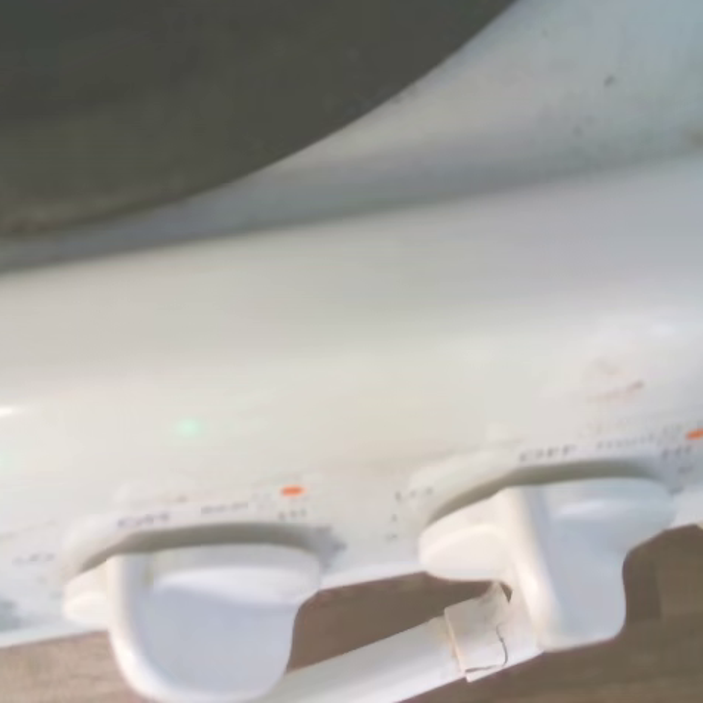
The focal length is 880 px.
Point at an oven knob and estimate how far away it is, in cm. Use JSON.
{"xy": [557, 541], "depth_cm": 15.5}
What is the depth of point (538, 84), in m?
0.13
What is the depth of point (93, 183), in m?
0.12
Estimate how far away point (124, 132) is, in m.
0.12
